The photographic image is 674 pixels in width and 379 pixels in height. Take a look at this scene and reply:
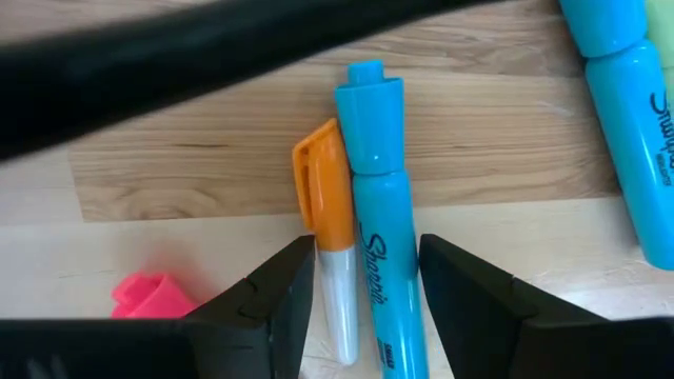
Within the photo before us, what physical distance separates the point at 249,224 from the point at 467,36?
0.09 metres

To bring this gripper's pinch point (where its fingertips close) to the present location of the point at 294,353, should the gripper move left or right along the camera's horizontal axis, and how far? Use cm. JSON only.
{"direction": "left", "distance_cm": 2.1}

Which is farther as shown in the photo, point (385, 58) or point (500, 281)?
point (385, 58)

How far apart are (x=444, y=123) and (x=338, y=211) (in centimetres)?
4.4

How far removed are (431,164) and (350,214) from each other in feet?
0.11

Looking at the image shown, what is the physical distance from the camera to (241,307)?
0.202 ft

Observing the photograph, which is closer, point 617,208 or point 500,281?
point 500,281

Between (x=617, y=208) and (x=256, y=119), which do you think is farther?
(x=617, y=208)

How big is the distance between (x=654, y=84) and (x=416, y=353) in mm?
109

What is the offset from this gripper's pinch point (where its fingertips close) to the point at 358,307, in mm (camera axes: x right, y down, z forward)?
(-3, 23, 15)

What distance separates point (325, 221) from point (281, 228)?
18 millimetres

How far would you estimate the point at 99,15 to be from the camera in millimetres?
81

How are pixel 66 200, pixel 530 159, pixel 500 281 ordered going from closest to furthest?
1. pixel 500 281
2. pixel 66 200
3. pixel 530 159

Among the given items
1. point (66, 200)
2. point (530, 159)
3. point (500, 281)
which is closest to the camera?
point (500, 281)

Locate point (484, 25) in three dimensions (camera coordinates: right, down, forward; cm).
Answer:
(4.3, -4.9, 10.0)

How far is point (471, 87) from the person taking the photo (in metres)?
0.10

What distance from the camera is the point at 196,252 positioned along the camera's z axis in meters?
0.11

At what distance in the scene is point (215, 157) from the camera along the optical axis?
9.8cm

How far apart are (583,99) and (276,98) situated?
0.335 ft

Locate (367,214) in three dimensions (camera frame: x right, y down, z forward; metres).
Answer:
(0.008, 0.006, 0.100)

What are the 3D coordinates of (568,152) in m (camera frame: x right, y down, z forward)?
(0.082, -0.015, 0.121)

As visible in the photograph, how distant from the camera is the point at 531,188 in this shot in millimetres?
123

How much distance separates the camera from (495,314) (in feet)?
0.21

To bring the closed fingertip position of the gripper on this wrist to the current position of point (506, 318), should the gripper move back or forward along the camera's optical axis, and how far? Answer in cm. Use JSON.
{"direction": "back", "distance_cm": 4.8}

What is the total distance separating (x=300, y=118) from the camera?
3.89 inches

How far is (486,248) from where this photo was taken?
129 millimetres

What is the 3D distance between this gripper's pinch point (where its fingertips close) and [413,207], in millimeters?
22
